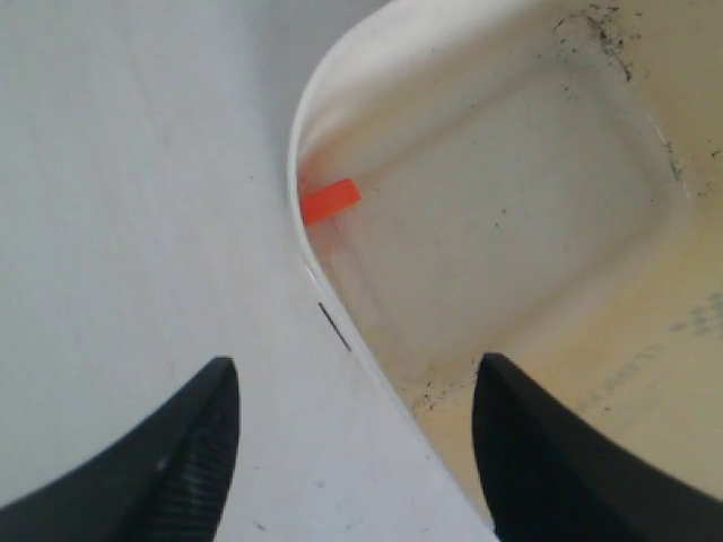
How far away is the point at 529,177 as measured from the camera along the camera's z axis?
0.316m

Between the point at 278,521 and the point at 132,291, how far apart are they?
0.436 feet

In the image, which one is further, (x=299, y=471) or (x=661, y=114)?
(x=661, y=114)

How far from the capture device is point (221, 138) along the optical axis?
284 millimetres

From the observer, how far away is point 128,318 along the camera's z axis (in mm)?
269

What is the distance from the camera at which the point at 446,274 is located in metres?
0.301

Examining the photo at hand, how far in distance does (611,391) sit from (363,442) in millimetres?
123

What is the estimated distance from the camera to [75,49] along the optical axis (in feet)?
0.894

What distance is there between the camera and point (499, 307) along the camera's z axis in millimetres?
305

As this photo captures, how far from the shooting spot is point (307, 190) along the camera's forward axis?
28.5 cm

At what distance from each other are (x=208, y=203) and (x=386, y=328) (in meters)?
0.111

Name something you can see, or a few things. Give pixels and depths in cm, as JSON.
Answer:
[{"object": "capped tube", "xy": [330, 201], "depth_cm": 28.4}]

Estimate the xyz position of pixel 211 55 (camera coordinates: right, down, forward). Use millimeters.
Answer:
(-76, -98, 286)

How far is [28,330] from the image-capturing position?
25.9 centimetres

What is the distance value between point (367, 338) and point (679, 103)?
21.7 cm

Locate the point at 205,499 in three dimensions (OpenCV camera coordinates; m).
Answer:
(-0.025, 0.041, 0.092)

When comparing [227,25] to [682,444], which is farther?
[227,25]
